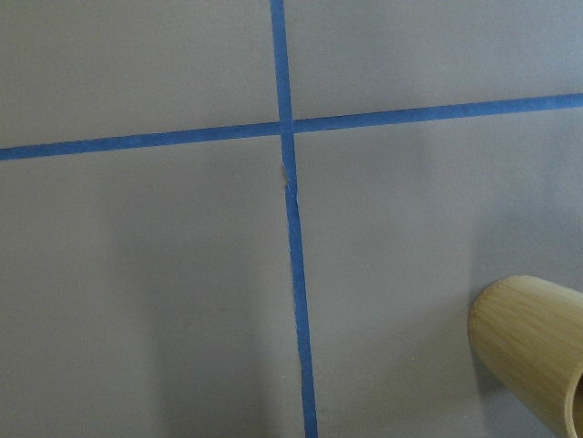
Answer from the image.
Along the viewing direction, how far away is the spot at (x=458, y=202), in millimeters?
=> 325
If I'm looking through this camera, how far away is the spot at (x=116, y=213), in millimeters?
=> 335
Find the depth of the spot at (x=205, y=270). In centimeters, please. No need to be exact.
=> 33
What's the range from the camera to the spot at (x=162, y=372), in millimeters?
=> 338
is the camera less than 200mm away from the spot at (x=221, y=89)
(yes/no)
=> no
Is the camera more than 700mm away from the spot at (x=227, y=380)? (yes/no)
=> no
